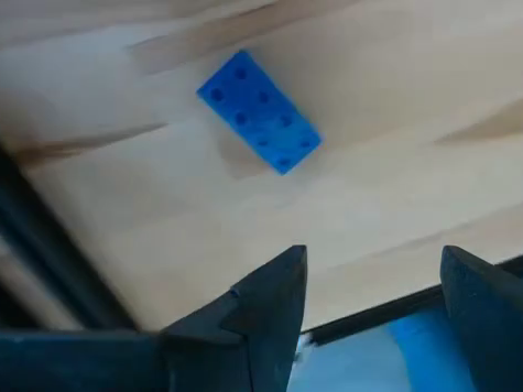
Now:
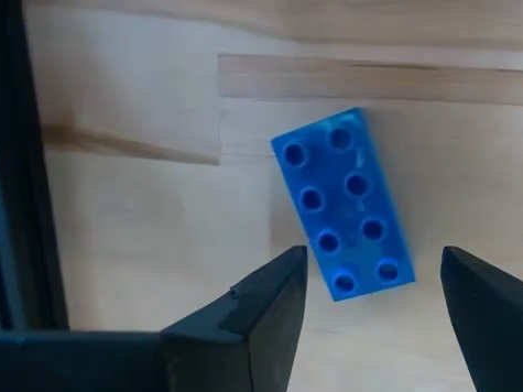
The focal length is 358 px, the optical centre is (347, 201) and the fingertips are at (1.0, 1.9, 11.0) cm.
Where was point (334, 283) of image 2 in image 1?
[276, 163]
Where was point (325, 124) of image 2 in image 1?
[227, 68]
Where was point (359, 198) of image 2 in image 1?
[268, 105]
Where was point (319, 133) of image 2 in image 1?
[226, 75]
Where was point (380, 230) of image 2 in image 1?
[290, 119]
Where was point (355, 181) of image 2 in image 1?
[261, 94]
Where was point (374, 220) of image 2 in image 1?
[283, 115]
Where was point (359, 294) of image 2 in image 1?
[295, 164]
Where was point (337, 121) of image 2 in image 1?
[234, 63]
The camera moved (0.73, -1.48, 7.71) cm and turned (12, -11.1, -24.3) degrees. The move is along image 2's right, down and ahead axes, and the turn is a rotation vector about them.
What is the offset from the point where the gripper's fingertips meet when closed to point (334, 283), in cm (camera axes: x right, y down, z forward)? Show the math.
Match in image 1: (276, 163)
Lens distortion: small
Without the rotation = (276, 163) rotated by (-12, 11.1, 24.3) degrees = (350, 225)
Disparity in y = 225 - 283 = -58 px
Pixels from centre = 225 - 201 = 24 px
Depth = (focal length * move down - pixels from centre * move ahead) / disparity = (358 * (-1.48) - 24 * 7.71) / (-58) = (-529.84 - 185.04) / (-58) = -714.88 / (-58) = 12.3 cm
Right of the camera = (x - centre x) * depth / focal length = (334 - 347) * 12.3 / 358 = -0.4 cm
Down from the camera = (y - centre y) * depth / focal length = (283 - 201) * 12.3 / 358 = 2.8 cm
Offset = (right, down, depth) - fingertips = (-0.4, 2.8, 12.3) - (1.0, 1.9, 11.0) = (-1.4, 0.9, 1.3) cm
Would closing now pinch that exact spot? maybe
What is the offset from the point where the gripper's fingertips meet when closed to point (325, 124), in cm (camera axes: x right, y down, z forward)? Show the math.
Match in image 1: (227, 68)
Lens distortion: small
Without the rotation = (227, 68) rotated by (-12, 11.1, 24.3) degrees = (347, 129)
Disparity in x = 347 - 325 = 22 px
Pixels from centre = 347 - 347 = 0 px
Depth = (focal length * move right - pixels from centre * move ahead) / disparity = (358 * 0.73 - 0 * 7.71) / 22 = (261.34 - 0) / 22 = 261.34 / 22 = 11.9 cm
Right of the camera = (x - centre x) * depth / focal length = (325 - 347) * 11.9 / 358 = -0.7 cm
Down from the camera = (y - centre y) * depth / focal length = (124 - 201) * 11.9 / 358 = -2.6 cm
Offset = (right, down, depth) - fingertips = (-0.7, -2.6, 11.9) - (1.0, 1.9, 11.0) = (-1.7, -4.5, 0.9) cm
Would closing now pinch that exact spot? no
